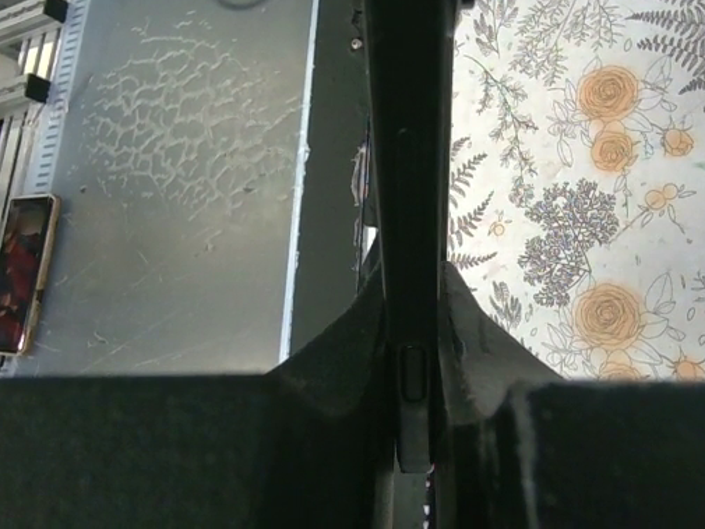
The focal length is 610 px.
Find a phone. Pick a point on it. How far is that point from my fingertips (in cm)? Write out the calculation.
Where the fingertips would meet: at (418, 275), depth ≈ 14.9 cm
Phone: at (23, 260), depth ≈ 62.3 cm
Ahead = object depth − fingertip depth = 62.3 − 14.9 = 47.4 cm
Right of the fingertips ≈ -41.4 cm
Down from the fingertips ≈ 4.4 cm
Total distance = √(ahead² + right² + down²) = √(47.4² + (-41.4)² + 4.4²) = 63.1 cm
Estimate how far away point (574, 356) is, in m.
0.37
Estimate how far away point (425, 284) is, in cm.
9.1
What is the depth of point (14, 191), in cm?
68.3
